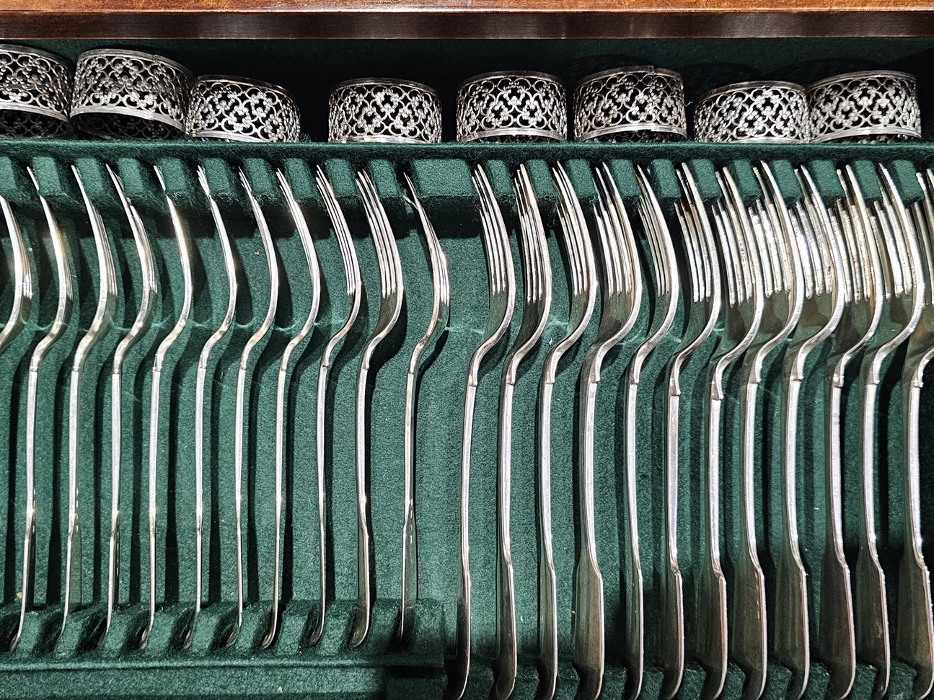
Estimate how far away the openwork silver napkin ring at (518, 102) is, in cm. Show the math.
Endpoints: (456, 107), (566, 105)
Actual size ≈ 3.9 cm
Size in the image = √((566 - 456)² + (107 - 105)²) = 110 px
Focal length ≈ 800 px
Depth = focal length × actual size / size in the image = 800 × 3.9 / 110 = 28.4 cm
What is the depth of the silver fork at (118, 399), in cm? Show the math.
Endpoints: (112, 171), (109, 632)
Actual size ≈ 16.7 cm
Size in the image = √((112 - 109)² + (632 - 171)²) = 461 px
Depth = focal length × actual size / size in the image = 800 × 16.7 / 461 = 29.0 cm
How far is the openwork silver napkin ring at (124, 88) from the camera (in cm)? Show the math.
Endpoints: (72, 93), (190, 93)
Actual size ≈ 4.1 cm
Size in the image = 190 - 72 = 118 px
Depth = focal length × actual size / size in the image = 800 × 4.1 / 118 = 27.8 cm
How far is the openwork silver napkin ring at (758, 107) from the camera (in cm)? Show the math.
Endpoints: (694, 112), (809, 112)
Actual size ≈ 4.1 cm
Size in the image = 809 - 694 = 115 px
Depth = focal length × actual size / size in the image = 800 × 4.1 / 115 = 28.5 cm
